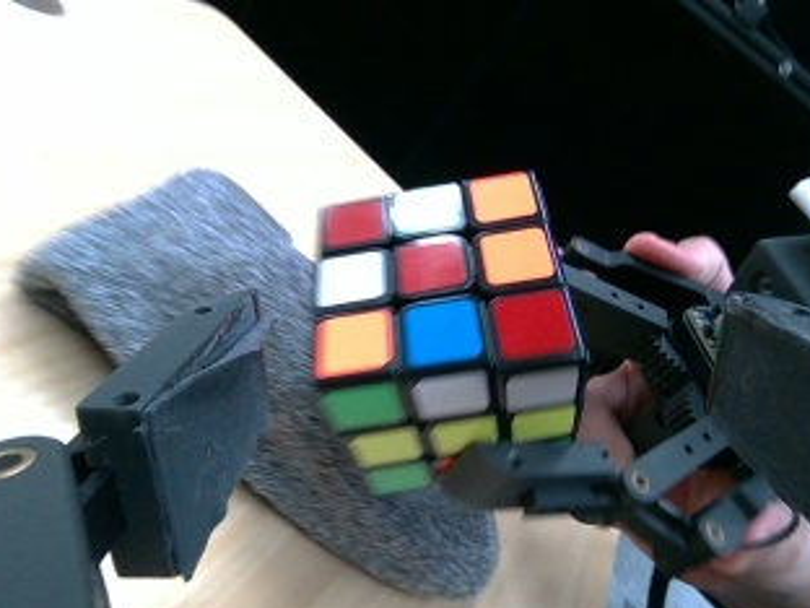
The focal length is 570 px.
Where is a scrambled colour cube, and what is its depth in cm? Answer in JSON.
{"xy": [447, 323], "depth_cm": 12.5}
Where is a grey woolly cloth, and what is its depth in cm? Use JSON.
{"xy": [180, 261], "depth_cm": 19.9}
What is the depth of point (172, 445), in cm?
7.3
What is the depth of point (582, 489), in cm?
14.6
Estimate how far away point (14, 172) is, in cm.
24.6
